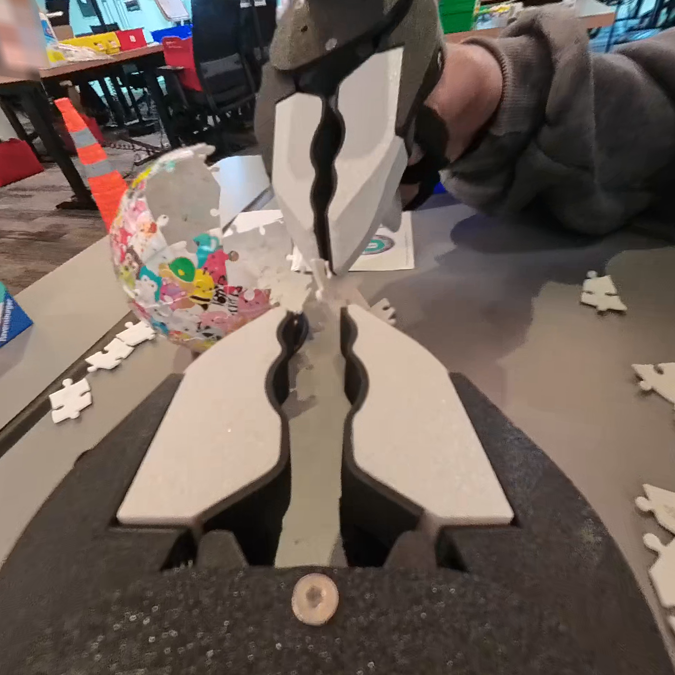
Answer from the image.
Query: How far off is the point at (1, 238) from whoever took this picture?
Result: 229.1 cm
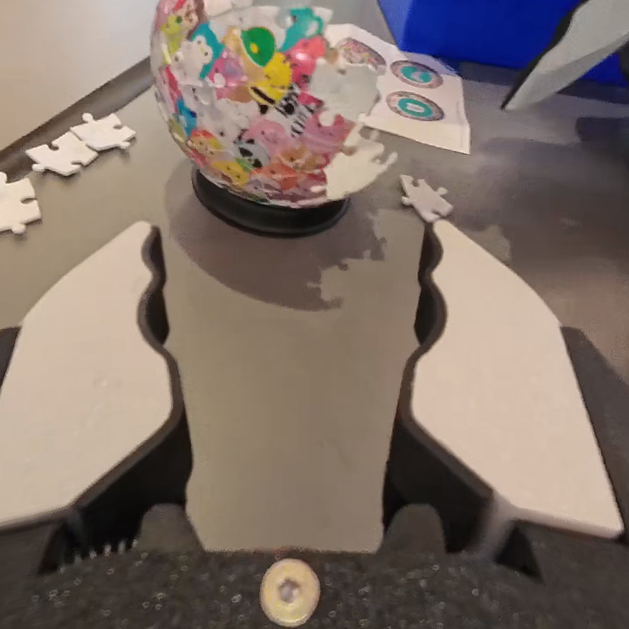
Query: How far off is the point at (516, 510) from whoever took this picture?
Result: 6.5 cm
